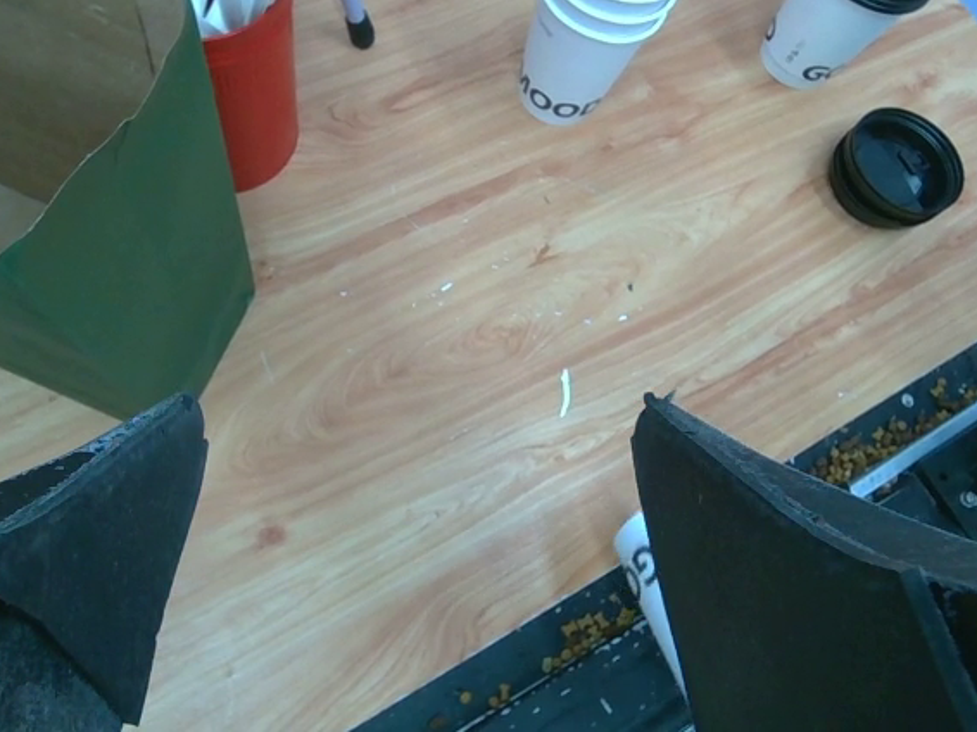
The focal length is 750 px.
The black lid at column 898, row 161 measures 9.6 cm across.
As the crow flies, the black lid at column 898, row 161 to the white cup at column 577, row 57 is 28.0 cm.
The depth of the black lid at column 898, row 161 is 57.1 cm.
